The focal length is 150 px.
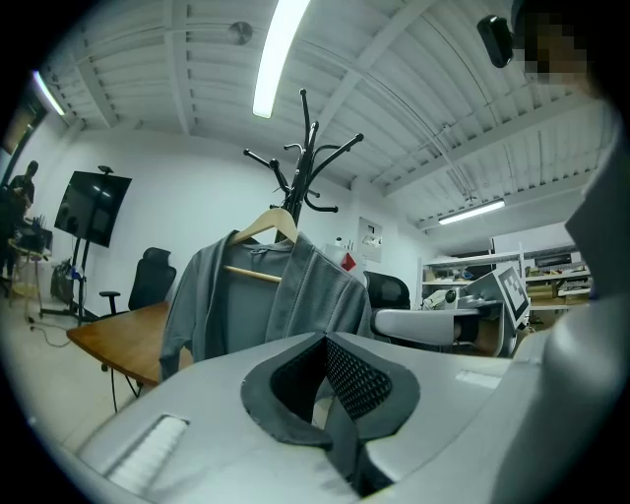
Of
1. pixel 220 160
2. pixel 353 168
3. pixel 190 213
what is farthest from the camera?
pixel 353 168

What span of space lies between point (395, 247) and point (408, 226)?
92.4 centimetres

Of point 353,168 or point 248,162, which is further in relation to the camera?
point 353,168

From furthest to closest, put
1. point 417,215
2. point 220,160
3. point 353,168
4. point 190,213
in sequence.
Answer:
point 417,215
point 353,168
point 220,160
point 190,213

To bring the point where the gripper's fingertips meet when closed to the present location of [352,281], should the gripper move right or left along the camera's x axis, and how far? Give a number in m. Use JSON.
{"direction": "right", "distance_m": 0.053}

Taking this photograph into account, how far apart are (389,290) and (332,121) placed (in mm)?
1771

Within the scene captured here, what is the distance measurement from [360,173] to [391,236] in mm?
1075

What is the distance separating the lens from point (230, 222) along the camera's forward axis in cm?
144.3

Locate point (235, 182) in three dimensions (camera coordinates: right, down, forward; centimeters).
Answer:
(-95.6, -84.0, 150.5)

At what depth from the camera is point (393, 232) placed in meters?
2.196

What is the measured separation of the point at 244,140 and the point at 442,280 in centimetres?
396.2

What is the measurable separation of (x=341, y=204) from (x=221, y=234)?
62.79 inches

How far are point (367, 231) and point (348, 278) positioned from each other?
1.862 meters

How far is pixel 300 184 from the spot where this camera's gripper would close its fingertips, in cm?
37.5

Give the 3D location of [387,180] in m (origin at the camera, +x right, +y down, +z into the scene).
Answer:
(1.088, -1.154, 2.053)

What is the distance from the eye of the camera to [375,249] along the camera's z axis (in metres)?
1.989

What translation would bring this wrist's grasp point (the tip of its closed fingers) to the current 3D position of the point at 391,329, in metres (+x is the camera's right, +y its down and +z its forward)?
(0.060, 0.016, 0.010)

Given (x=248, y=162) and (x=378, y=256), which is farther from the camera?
(x=378, y=256)

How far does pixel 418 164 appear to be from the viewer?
1.593 metres

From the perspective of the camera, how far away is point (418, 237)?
2840 millimetres

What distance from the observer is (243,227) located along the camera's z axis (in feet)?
4.914

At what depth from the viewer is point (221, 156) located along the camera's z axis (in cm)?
145.8

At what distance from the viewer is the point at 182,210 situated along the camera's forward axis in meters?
1.224

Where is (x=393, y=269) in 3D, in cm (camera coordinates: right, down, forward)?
(114.7, 22.7, 210.2)

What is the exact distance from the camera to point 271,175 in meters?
1.695

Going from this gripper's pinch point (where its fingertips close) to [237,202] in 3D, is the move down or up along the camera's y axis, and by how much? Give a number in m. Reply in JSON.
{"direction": "up", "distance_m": 0.638}
